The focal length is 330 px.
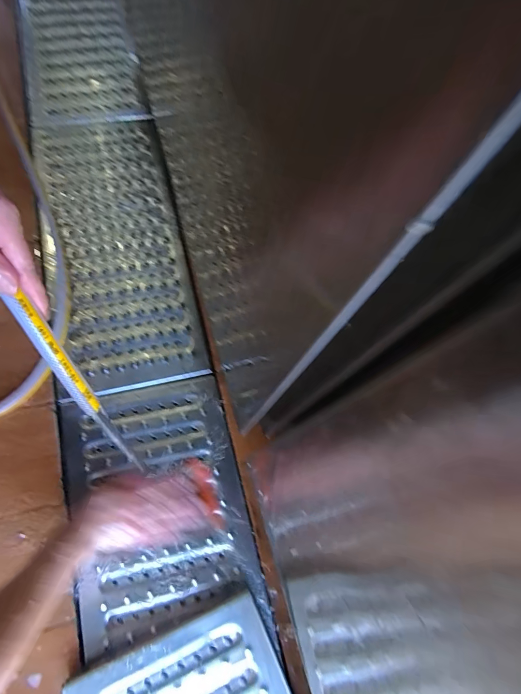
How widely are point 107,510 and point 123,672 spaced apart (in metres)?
0.19

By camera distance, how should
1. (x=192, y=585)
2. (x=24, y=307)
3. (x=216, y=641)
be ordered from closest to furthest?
(x=24, y=307), (x=216, y=641), (x=192, y=585)

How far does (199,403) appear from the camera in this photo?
20.42 inches

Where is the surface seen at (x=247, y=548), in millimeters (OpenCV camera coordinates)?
(-23, 292, 442)

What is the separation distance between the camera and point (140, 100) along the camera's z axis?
2.482 feet

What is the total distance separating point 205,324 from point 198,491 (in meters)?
0.27

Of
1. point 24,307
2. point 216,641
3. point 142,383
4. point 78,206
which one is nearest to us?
point 24,307

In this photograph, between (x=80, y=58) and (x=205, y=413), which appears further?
(x=80, y=58)

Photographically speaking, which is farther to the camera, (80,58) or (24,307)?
(80,58)

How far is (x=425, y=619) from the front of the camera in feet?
1.23

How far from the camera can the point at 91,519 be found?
375 millimetres

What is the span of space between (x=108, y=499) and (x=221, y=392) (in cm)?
22.9

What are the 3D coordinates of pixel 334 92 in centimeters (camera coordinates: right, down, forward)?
(16.0, -60.5, 95.1)

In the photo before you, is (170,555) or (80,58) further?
(80,58)

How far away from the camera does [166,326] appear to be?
562mm

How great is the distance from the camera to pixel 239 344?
22.80 inches

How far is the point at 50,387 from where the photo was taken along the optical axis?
47.6 cm

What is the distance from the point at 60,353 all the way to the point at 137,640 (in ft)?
1.27

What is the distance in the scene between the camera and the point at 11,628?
23.9 centimetres

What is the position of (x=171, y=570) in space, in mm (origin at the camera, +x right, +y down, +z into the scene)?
(-126, 312, 410)

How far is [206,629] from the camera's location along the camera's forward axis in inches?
14.45

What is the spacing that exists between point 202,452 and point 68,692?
0.32m

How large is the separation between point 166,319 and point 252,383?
18.4 centimetres
